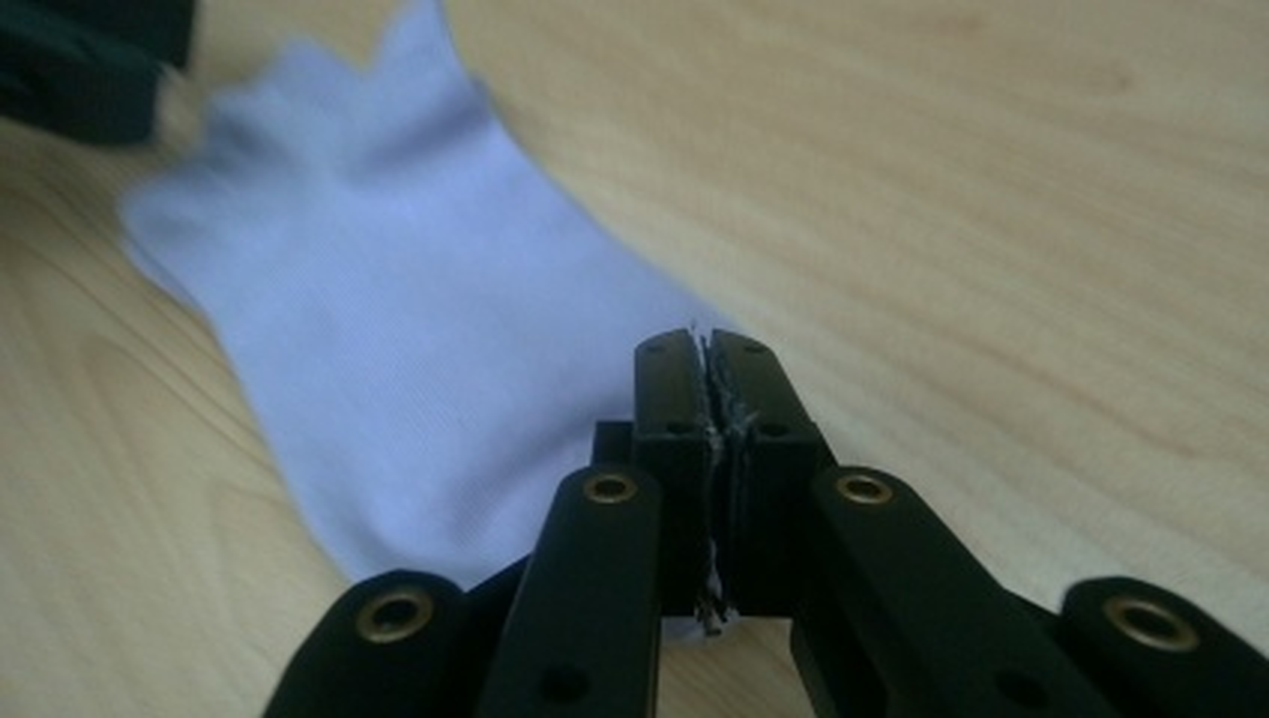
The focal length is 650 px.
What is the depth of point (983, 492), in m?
0.12
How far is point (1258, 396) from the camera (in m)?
0.13
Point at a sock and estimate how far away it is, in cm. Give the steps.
Location: (429, 306)
Edges: (260, 424), (541, 173)
Apparent span = √((541 - 260)² + (424 - 173)²) = 377 px
Real span ≈ 8.8 cm
Depth = focal length · real span / apparent span = 650 · 8.8 / 377 = 15.2 cm
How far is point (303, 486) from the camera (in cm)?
13.3
